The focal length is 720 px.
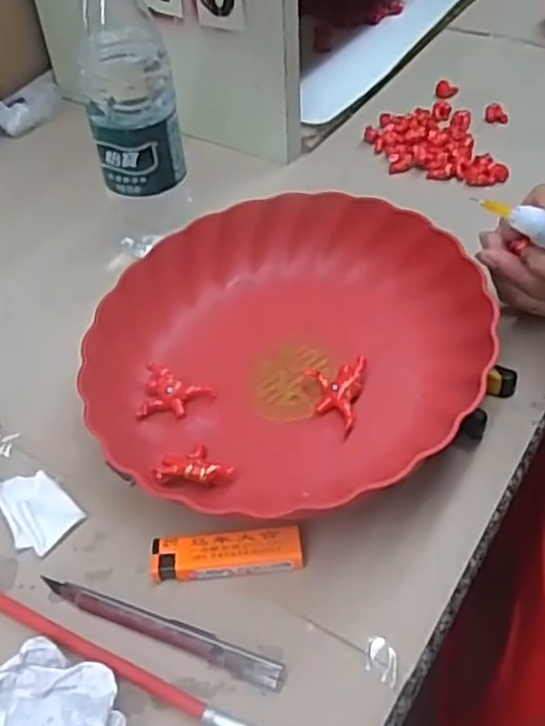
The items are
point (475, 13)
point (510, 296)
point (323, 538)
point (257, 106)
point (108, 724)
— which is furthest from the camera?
point (475, 13)

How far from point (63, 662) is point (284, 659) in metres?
0.105

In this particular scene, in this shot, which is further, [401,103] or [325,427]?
[401,103]

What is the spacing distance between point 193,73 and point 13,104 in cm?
19.5

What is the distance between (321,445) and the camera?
0.433 meters

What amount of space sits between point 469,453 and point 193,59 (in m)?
0.432

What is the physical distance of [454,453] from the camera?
0.436 meters

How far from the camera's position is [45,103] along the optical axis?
73.6cm

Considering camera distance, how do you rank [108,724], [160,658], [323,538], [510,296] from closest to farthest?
[108,724]
[160,658]
[323,538]
[510,296]

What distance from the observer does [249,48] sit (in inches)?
24.09

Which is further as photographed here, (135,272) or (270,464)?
(135,272)

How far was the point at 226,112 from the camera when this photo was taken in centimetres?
66.0

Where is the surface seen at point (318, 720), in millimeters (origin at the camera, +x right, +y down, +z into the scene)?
(21, 164, 334)

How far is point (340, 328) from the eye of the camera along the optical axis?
1.606ft

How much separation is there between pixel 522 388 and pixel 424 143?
0.290 meters

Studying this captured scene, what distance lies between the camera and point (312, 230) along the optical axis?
51.5 cm

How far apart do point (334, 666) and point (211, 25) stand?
0.518m

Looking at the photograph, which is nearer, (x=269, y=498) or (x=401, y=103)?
(x=269, y=498)

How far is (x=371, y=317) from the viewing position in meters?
0.486

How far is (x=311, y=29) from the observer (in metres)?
0.812

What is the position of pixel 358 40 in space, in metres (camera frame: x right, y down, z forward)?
(0.097, -0.364, 0.810)

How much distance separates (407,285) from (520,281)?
2.81 inches

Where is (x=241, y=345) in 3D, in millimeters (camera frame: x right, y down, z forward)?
(-21, -12, 492)
